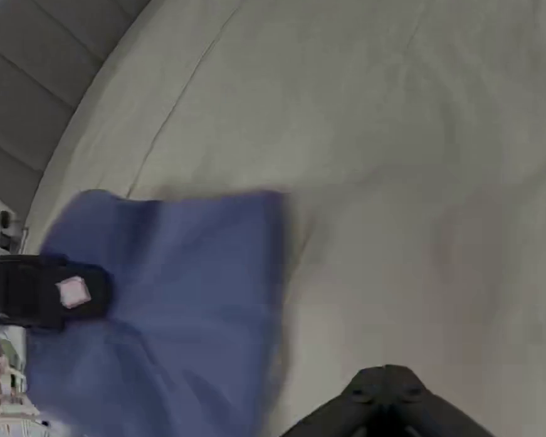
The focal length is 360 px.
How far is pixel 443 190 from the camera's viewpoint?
168 mm

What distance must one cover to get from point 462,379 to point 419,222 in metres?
0.08

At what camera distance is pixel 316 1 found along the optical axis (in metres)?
0.32

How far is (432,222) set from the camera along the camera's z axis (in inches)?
6.52

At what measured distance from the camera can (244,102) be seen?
0.31 metres

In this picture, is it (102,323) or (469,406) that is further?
(102,323)

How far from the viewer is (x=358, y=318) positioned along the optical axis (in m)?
0.17

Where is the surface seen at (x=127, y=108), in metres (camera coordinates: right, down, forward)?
(-0.222, -0.157, 0.497)

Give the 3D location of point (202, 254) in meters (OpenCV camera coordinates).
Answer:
(-0.050, 0.024, 0.250)

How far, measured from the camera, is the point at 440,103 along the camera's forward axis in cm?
19.0

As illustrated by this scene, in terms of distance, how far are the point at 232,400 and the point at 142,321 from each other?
10.7 centimetres

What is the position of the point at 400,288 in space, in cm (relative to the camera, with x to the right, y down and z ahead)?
(6.1, 3.4, 16.3)

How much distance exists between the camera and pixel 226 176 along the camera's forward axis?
27.9 centimetres

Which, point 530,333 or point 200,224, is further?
point 200,224

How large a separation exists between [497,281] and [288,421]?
13.0cm

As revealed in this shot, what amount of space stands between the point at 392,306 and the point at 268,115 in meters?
0.18

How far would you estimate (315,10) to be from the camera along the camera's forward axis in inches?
12.43

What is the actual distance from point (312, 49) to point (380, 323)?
0.766 feet

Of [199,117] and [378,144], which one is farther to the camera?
[199,117]

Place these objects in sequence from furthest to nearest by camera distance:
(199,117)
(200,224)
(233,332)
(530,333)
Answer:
1. (199,117)
2. (200,224)
3. (233,332)
4. (530,333)

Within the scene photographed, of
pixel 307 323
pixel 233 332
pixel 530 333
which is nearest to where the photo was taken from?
pixel 530 333

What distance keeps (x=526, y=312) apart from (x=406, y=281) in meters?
0.06

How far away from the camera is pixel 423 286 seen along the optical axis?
156 mm
